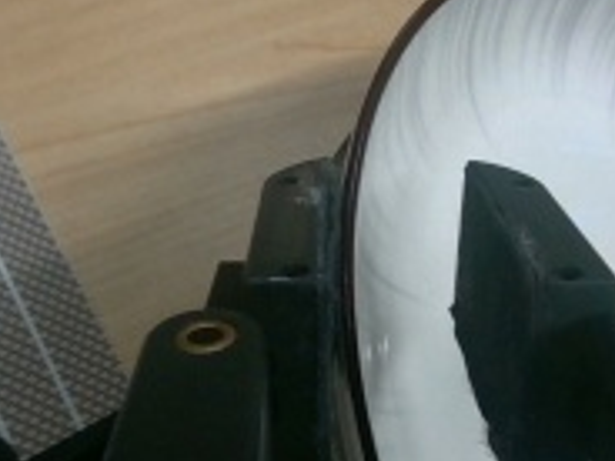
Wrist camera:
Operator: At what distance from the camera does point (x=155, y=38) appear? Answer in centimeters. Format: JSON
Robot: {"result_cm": 19.5}
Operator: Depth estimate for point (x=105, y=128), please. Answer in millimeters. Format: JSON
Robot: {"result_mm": 178}
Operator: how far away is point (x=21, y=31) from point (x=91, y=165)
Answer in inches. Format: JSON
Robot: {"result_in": 1.7}
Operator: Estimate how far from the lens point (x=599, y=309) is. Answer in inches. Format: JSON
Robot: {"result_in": 3.0}
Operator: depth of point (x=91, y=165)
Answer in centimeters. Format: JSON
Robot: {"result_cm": 17.3}
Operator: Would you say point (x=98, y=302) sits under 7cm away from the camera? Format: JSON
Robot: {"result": false}
